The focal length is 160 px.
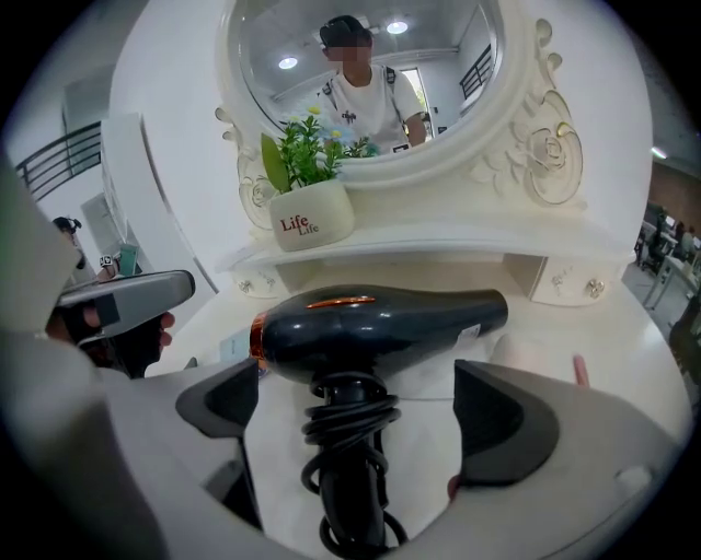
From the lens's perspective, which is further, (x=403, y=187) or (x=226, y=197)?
(x=226, y=197)

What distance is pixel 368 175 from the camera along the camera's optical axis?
8.89 inches

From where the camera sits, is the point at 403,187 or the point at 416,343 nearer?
the point at 416,343

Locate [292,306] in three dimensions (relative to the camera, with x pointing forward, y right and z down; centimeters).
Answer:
(12.1, -4.3, 2.1)

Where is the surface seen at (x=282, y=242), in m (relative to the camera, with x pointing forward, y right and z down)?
(0.225, -0.097, -0.054)

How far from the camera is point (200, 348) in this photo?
0.768ft

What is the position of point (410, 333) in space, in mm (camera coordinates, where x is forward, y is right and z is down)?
(110, 43, 38)

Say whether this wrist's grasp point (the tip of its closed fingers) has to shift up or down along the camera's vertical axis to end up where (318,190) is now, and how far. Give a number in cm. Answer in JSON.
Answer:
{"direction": "up", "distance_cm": 16.0}

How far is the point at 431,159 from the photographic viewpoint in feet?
0.61

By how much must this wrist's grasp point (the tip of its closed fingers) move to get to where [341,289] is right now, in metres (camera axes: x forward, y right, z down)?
(0.016, 0.001, -0.046)

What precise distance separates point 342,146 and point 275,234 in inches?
5.86

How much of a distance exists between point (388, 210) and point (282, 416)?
0.31m

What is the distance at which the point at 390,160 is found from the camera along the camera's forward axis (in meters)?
0.20

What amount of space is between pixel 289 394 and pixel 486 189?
0.38 m

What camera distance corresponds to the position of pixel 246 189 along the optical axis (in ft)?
1.01

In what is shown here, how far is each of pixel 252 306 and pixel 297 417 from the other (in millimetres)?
246

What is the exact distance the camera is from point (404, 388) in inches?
5.34

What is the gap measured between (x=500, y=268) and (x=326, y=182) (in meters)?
0.30

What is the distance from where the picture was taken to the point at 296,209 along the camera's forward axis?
191 millimetres

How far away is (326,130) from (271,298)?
0.30 metres

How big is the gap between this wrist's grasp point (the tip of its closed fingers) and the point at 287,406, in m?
0.10

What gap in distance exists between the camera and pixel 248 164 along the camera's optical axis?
0.27 meters

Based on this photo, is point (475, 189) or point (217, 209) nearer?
point (475, 189)

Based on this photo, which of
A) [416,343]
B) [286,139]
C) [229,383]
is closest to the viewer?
[229,383]

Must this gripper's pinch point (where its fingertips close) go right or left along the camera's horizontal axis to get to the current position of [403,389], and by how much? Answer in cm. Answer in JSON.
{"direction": "right", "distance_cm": 5.8}

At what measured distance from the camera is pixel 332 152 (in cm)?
17.1

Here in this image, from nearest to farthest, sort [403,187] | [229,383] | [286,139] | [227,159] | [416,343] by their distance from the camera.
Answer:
[229,383], [416,343], [286,139], [403,187], [227,159]
